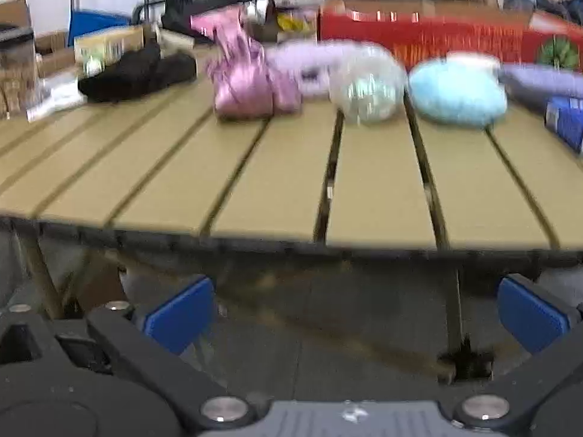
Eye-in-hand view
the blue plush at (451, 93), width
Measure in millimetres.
85 millimetres
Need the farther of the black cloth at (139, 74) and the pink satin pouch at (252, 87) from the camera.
the black cloth
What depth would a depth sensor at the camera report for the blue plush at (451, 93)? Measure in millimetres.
348 millimetres
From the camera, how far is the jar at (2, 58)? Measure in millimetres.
370 millimetres
